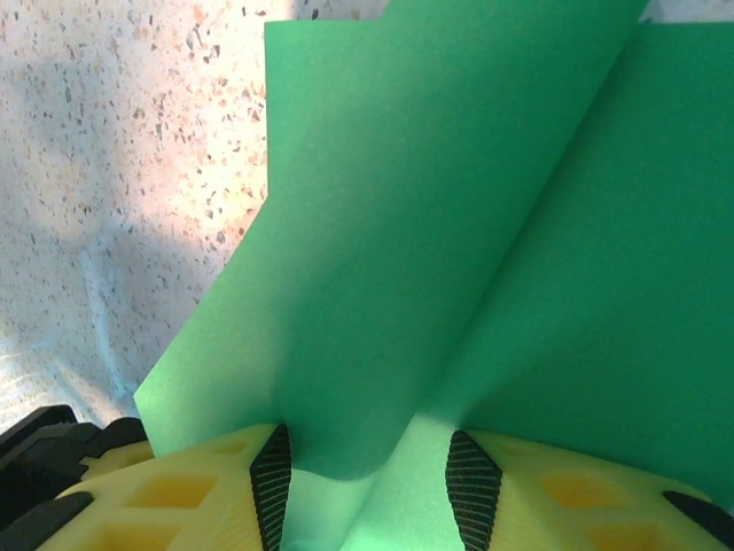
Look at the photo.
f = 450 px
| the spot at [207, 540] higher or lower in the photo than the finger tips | lower |
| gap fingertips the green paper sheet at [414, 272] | 4 centimeters |
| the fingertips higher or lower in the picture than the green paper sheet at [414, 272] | lower |
